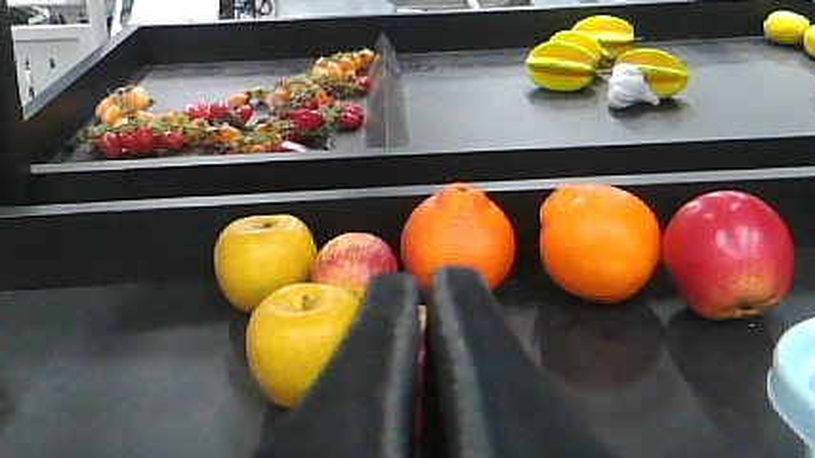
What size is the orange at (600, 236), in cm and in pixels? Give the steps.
Physical size ≈ 9.1 cm
Edge pixels: (600, 184), (600, 302)
Size in the image = 302 - 184 = 118 px
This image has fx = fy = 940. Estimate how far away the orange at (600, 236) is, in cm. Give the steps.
Depth = focal length · physical size / size in the image = 940 · 9.1 / 118 = 72.5 cm
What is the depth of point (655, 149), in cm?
91.8
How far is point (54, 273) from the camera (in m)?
0.803
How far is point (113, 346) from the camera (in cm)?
70.7
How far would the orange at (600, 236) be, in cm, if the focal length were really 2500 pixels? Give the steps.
Depth = focal length · physical size / size in the image = 2500 · 9.1 / 118 = 192.8 cm
